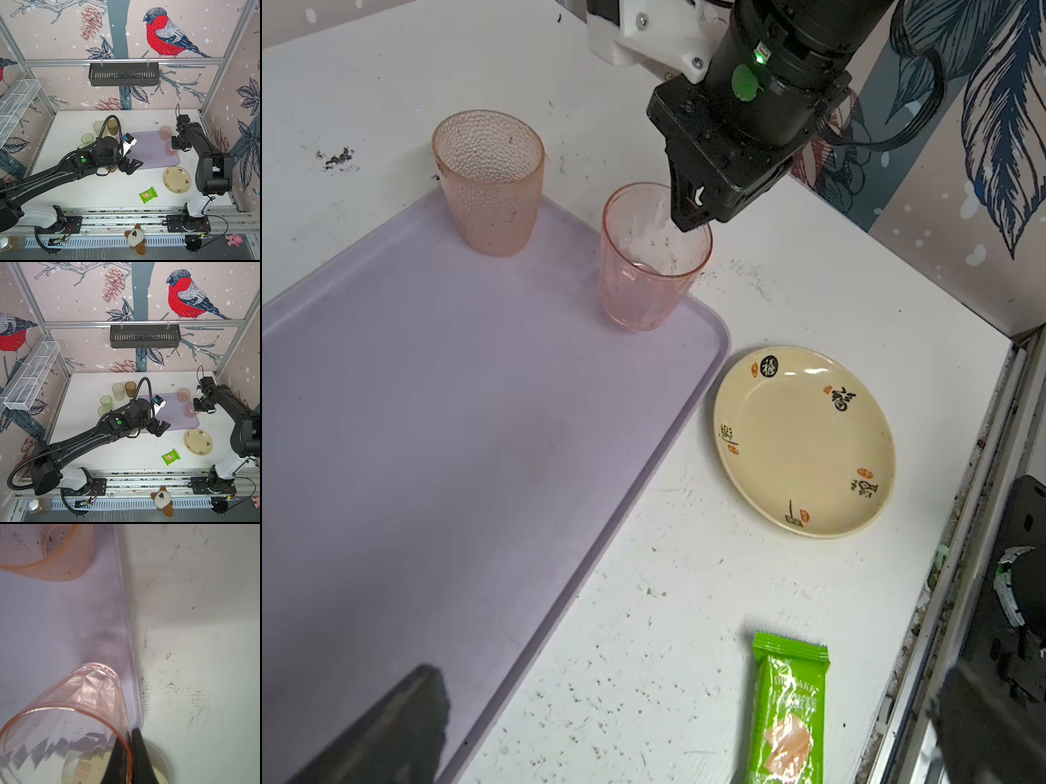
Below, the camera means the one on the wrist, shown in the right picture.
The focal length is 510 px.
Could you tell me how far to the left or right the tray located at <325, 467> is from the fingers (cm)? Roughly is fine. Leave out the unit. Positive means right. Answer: -22
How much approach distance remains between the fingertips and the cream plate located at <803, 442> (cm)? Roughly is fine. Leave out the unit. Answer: 28
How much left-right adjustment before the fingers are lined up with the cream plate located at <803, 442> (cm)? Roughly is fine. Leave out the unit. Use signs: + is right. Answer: 9
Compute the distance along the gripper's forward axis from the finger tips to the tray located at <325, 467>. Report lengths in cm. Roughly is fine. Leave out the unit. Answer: 20
